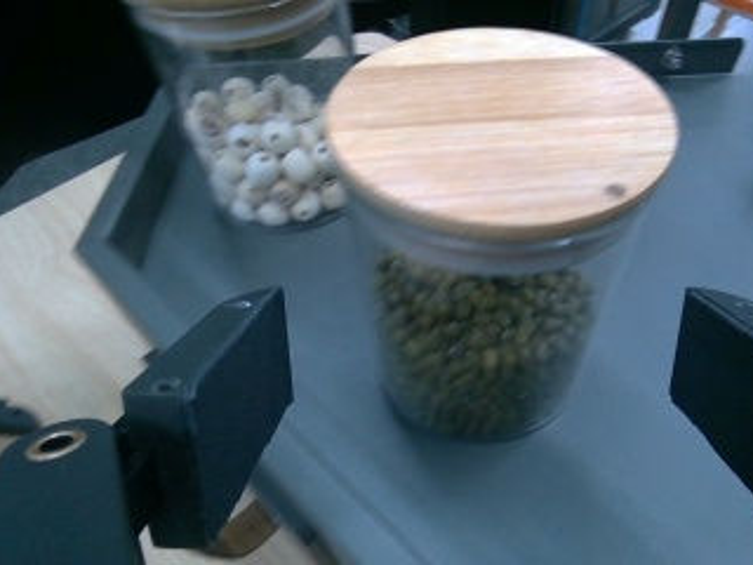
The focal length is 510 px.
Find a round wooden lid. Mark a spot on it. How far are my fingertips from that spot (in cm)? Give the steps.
Where the fingertips would meet: pixel (479, 322), depth ~ 11.2 cm
Round wooden lid: pixel (504, 130), depth ~ 9.0 cm
Forward = object depth - fingertip depth = 9.0 - 11.2 = -2.2 cm
Right of the fingertips ~ 0.3 cm
Down from the fingertips ~ -3.5 cm
Total distance = sqrt(forward**2 + right**2 + down**2) = sqrt((-2.2)**2 + 0.3**2 + (-3.5)**2) = 4.1 cm
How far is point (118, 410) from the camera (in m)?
0.282
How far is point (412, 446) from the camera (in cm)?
13.6
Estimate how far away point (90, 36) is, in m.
1.106
